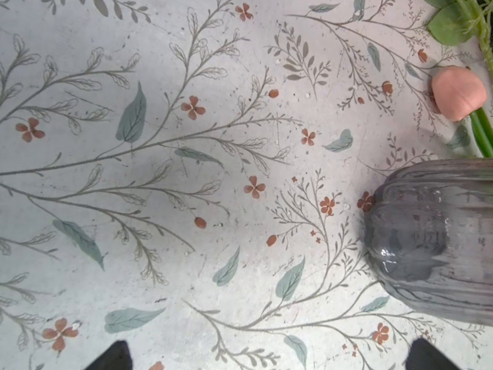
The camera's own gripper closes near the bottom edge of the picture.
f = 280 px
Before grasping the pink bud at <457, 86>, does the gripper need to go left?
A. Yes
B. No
B.
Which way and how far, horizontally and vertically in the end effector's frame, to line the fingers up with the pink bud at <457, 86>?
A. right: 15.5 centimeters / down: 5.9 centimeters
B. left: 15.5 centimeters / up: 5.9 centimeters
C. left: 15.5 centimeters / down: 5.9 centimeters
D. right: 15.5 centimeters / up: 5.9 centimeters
D.
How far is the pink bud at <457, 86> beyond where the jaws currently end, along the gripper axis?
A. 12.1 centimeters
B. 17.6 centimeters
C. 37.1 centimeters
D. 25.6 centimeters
B.
